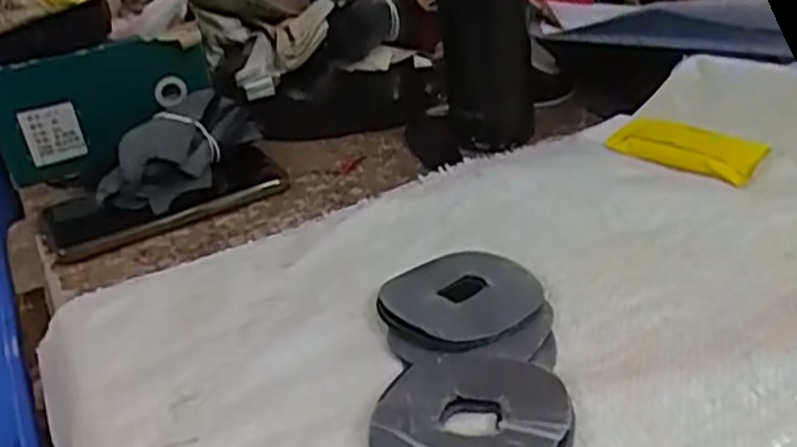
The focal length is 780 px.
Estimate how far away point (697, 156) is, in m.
0.526
